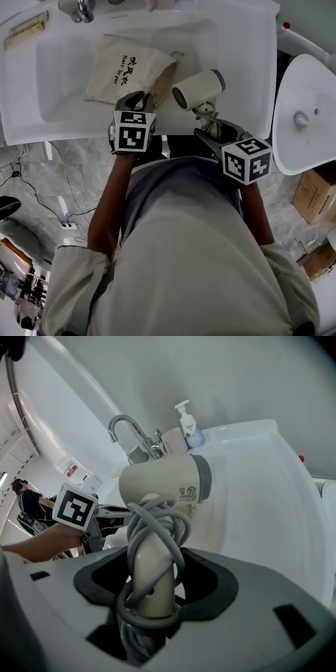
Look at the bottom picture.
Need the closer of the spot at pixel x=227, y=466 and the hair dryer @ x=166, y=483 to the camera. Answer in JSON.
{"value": "hair dryer @ x=166, y=483"}

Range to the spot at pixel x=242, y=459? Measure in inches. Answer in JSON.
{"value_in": 9.5}

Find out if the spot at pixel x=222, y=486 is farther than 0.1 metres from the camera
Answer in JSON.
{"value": true}

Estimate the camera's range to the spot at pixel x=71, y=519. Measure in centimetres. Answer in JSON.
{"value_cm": 12.3}

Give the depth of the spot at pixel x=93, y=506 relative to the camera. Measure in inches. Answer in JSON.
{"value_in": 5.9}

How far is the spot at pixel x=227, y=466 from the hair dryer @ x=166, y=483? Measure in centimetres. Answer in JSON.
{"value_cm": 24.1}

